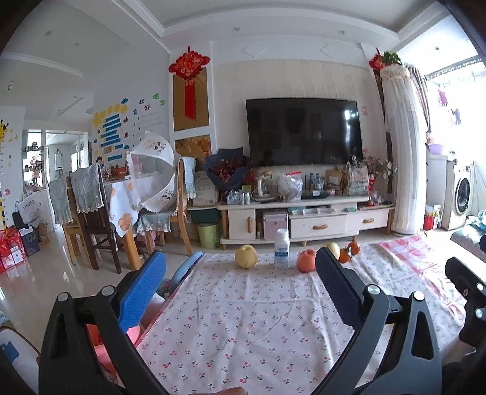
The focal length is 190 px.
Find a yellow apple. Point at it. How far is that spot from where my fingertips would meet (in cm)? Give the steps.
Where the fingertips would meet: at (239, 247), depth ~ 13.1 cm
Yellow apple: at (247, 255), depth ~ 60.3 cm
Forward = object depth - fingertip depth = 60.3 - 13.1 = 47.2 cm
Right of the fingertips ~ 2.3 cm
Down from the fingertips ~ 15.4 cm
Distance = sqrt(forward**2 + right**2 + down**2) = sqrt(47.2**2 + 2.3**2 + 15.4**2) = 49.7 cm
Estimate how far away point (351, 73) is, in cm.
151.7
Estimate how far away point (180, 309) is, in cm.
41.1
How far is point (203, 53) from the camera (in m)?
1.639
